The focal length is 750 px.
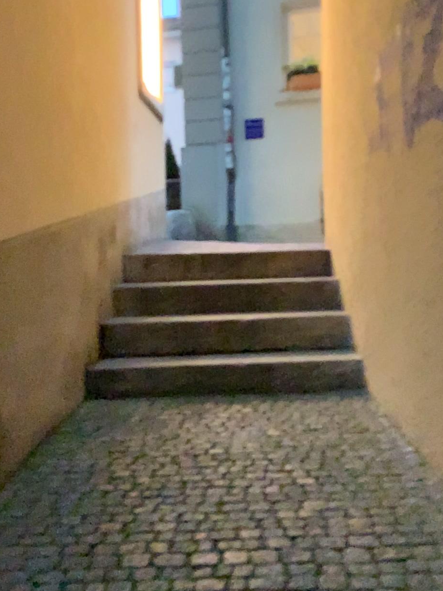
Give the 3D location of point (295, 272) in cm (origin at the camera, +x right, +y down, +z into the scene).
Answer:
(43, -13, 439)

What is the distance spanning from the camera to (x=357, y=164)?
124 inches

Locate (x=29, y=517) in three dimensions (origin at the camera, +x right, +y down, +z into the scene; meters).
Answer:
(-0.54, 0.62, 2.16)

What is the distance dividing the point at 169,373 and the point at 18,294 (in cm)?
102

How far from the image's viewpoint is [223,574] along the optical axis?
1.79m

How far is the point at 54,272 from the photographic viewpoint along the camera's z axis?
331 cm

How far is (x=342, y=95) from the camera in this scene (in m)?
3.40

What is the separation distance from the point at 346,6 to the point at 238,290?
169 centimetres

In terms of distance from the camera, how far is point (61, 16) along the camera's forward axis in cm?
339

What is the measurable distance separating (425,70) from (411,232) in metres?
0.50

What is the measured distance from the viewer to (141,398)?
11.5 ft

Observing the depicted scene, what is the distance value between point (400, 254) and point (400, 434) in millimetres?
704

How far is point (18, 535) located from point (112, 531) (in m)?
0.25

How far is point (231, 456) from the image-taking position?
2.68 metres

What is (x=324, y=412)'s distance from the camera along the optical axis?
3.19 m

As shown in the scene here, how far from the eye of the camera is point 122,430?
9.99 feet

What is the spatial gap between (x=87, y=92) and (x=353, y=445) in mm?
2350

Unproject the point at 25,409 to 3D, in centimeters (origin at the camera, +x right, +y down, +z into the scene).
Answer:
(-72, 42, 281)
